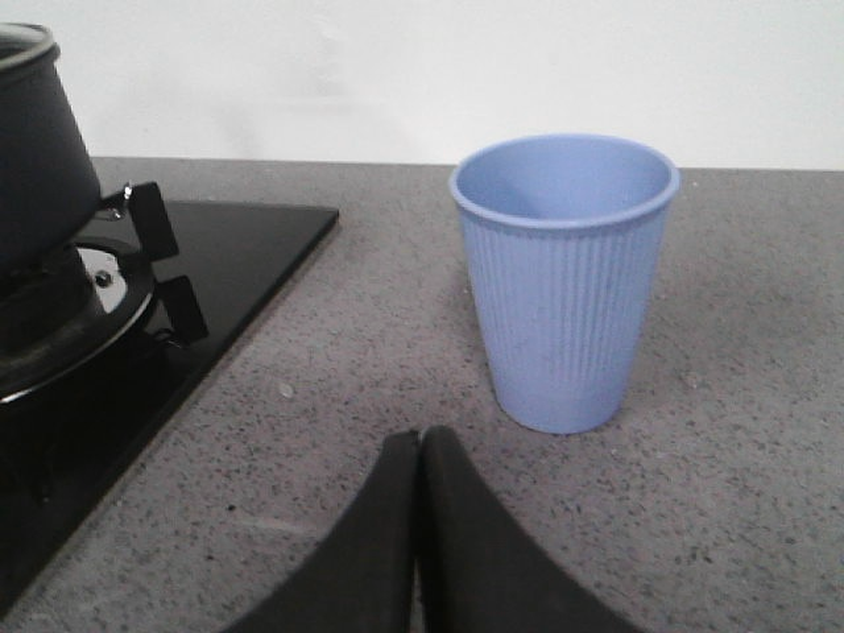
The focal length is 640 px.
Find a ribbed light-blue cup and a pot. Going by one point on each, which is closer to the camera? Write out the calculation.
Ribbed light-blue cup: at (561, 210), depth ≈ 27.8 cm
Pot: at (48, 177), depth ≈ 31.2 cm
Comparison: 27.8 < 31.2
Closer to the camera: ribbed light-blue cup
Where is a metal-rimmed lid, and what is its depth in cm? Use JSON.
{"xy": [24, 52], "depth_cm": 29.6}
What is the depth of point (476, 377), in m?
0.310
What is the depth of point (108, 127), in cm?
61.0
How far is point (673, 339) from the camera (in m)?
0.320
